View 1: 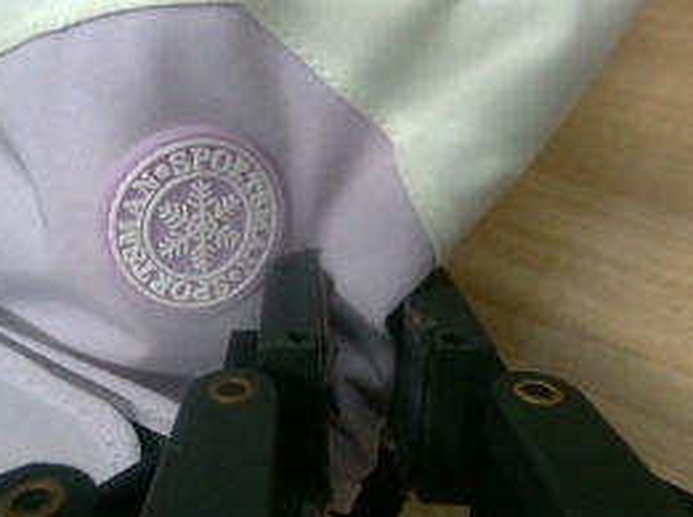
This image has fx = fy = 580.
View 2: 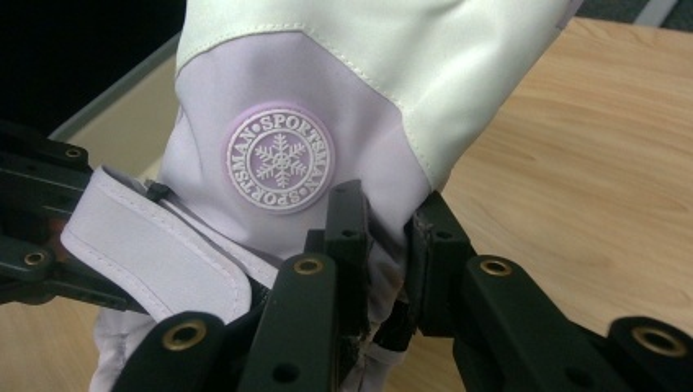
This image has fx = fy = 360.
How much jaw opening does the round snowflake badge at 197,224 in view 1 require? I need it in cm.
2.5 cm
